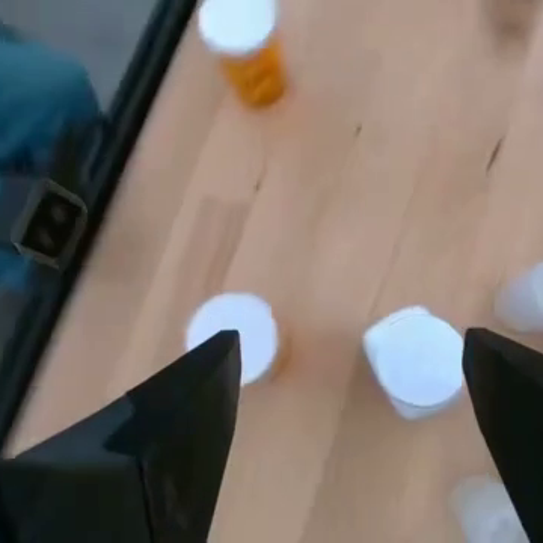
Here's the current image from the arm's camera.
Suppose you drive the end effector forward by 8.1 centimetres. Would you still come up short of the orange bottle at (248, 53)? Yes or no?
Yes.
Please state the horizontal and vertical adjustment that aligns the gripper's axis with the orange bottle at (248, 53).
4.9 centimetres to the left, then 7.3 centimetres up.
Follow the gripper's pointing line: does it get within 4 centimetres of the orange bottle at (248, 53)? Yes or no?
No.
